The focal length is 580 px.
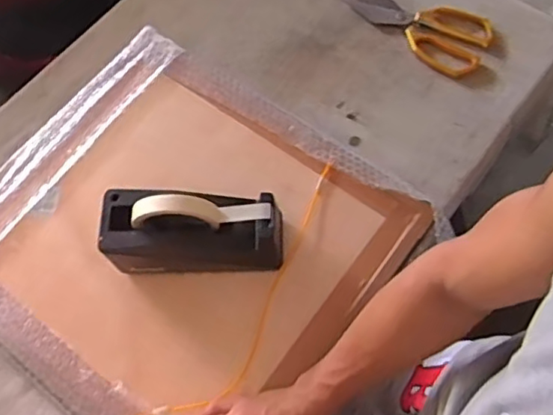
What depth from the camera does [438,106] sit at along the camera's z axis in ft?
2.695

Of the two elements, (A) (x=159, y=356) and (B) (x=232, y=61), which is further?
(B) (x=232, y=61)

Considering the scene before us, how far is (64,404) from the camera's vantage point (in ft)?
2.204

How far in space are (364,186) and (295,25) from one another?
0.299m

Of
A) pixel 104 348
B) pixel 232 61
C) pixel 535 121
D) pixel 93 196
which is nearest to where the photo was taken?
pixel 104 348

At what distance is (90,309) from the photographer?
2.350 feet

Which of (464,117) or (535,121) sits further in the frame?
(535,121)

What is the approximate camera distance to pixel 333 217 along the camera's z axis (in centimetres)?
75.5

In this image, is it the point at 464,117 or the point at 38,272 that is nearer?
the point at 38,272

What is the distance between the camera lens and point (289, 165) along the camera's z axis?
0.782 metres

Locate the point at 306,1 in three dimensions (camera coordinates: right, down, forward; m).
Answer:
(0.047, -0.325, 0.908)

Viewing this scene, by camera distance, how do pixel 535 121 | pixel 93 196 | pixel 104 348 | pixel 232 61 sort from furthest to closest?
pixel 535 121 → pixel 232 61 → pixel 93 196 → pixel 104 348

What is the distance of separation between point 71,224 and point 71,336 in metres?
0.148

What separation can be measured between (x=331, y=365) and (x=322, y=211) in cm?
23.4

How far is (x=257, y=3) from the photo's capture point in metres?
0.915

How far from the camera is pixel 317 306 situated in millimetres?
727

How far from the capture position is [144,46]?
86.4 centimetres

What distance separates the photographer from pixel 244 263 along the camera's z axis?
2.263 feet

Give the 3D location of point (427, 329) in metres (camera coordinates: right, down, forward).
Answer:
(0.129, 0.104, 0.499)

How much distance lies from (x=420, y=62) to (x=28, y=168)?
57.6cm

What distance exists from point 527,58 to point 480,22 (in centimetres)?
8.8

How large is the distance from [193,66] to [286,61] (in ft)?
0.454

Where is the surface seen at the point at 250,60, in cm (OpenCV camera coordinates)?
(-3.9, -22.1, 86.4)
